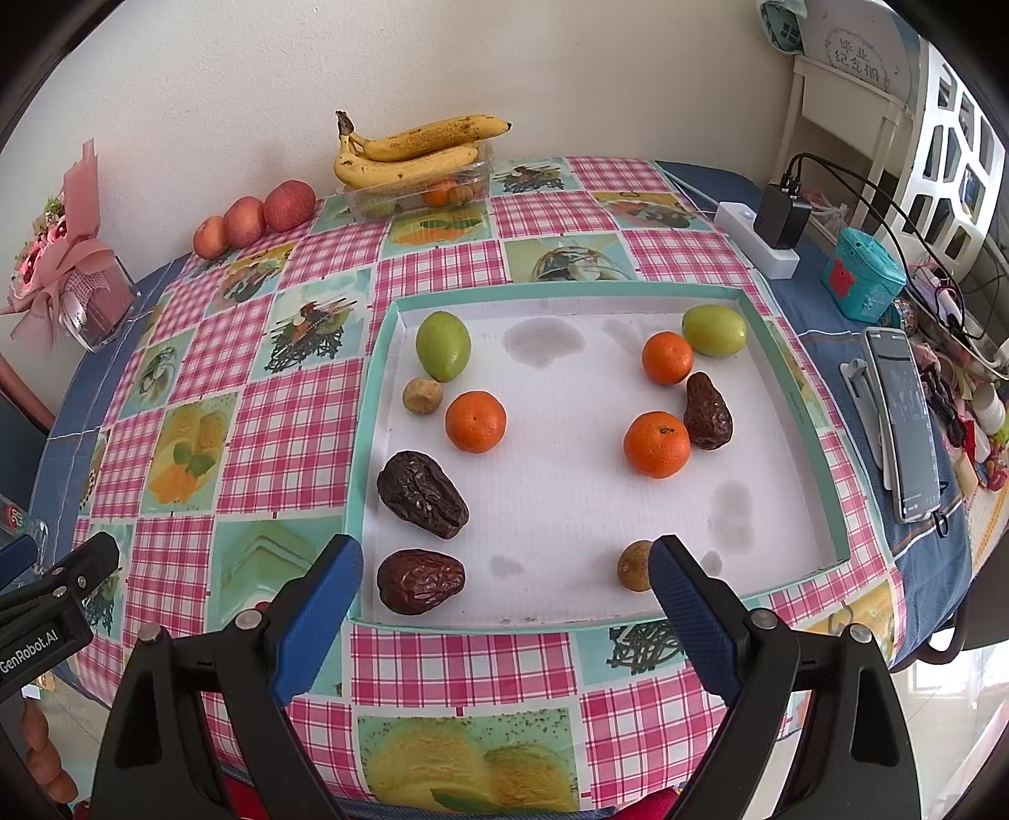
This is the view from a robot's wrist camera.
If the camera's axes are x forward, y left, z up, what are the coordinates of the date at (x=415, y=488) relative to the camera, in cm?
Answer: 20.1, 4.7, -2.9
